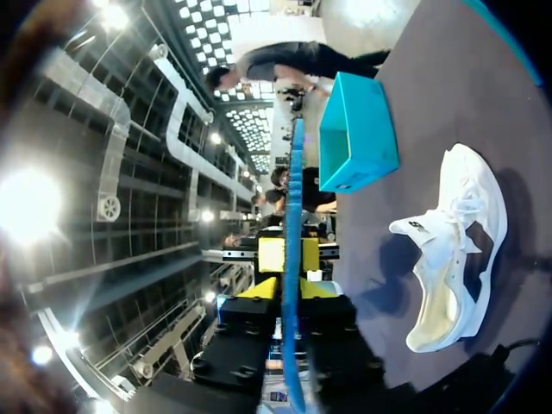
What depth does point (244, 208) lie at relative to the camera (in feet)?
25.310

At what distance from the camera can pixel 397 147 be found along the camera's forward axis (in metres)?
0.382

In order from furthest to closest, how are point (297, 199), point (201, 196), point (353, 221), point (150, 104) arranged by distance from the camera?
point (201, 196) → point (150, 104) → point (353, 221) → point (297, 199)

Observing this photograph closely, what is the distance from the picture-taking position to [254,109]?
6564 mm

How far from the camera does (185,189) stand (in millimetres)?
5780

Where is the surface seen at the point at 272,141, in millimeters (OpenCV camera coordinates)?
(-605, -2839, 6964)

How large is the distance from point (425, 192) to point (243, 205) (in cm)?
776.4

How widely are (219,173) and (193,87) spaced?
3815mm

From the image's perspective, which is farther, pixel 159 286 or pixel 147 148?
pixel 159 286

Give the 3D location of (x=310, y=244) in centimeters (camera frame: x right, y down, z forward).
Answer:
(1.7, 2.4, 13.2)

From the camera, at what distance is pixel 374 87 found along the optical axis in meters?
0.398

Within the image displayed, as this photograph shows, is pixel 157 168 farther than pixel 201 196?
No

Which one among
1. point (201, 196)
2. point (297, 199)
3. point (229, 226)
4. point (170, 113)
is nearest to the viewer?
point (297, 199)

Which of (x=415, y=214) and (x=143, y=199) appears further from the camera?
(x=143, y=199)

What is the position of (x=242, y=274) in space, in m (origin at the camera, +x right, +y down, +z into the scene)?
(-1.835, 2.552, 6.931)

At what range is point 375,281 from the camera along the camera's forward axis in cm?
48.1

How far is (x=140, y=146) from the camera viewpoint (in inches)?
135.30

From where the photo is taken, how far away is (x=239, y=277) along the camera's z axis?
689.4 cm

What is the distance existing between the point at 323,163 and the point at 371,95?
1.235 ft

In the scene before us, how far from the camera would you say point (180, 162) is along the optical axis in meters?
5.227

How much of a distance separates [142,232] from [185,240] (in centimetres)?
206.0

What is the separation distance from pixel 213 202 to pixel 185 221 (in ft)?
5.283

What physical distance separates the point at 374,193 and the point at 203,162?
700.3cm
